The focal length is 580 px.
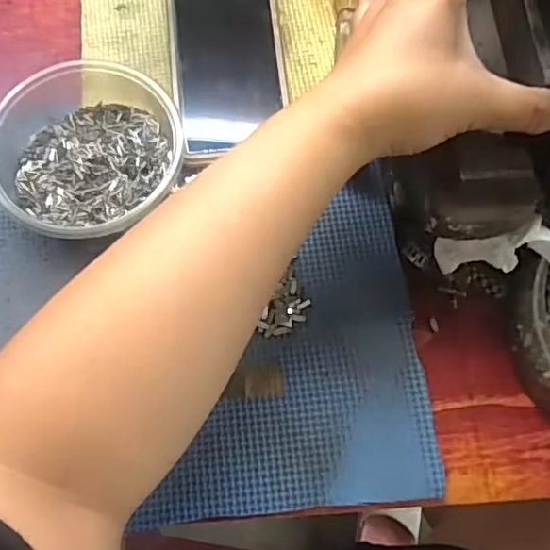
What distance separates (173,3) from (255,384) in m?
0.277

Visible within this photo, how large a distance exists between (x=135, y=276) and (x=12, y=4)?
1.030ft

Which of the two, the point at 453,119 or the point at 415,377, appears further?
the point at 415,377

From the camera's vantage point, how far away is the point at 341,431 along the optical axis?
1.070 ft

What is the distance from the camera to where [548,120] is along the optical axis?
11.33 inches

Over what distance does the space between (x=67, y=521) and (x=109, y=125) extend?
24.8cm

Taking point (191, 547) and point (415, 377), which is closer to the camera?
point (415, 377)

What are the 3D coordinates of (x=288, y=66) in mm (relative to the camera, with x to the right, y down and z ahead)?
(8, -143, 407)

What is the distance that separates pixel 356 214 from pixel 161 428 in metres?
0.200

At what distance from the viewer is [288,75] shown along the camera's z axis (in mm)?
401

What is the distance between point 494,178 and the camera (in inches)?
11.82

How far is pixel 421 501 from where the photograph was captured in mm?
318

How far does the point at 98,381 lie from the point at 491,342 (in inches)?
9.59

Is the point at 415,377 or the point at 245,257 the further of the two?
the point at 415,377

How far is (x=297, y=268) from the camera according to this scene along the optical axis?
0.358 metres

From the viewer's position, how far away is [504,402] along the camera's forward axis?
1.136 ft

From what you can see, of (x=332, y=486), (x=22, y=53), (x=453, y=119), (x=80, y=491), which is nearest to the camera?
(x=80, y=491)

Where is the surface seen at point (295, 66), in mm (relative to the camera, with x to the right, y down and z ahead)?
(13, -144, 411)

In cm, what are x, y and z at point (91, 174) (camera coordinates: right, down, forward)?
(-11.2, -6.1, 34.3)

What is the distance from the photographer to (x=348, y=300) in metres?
0.352

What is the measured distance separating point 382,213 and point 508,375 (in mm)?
122

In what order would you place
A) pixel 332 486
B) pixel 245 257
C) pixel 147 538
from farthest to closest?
1. pixel 147 538
2. pixel 332 486
3. pixel 245 257

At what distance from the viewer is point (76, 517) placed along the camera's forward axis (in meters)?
0.200
